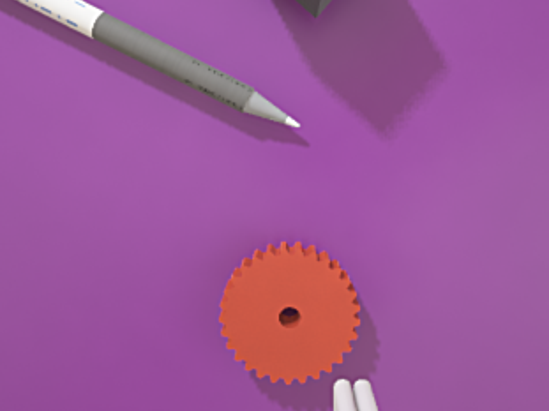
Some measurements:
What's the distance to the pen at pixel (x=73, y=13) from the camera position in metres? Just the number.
0.16
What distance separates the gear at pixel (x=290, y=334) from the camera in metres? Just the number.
0.17
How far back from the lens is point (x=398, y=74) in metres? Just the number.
0.16
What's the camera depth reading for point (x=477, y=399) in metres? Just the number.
0.18
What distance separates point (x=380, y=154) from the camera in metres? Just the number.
0.17
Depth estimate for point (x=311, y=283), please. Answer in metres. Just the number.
0.16
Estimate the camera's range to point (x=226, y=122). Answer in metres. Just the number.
0.17
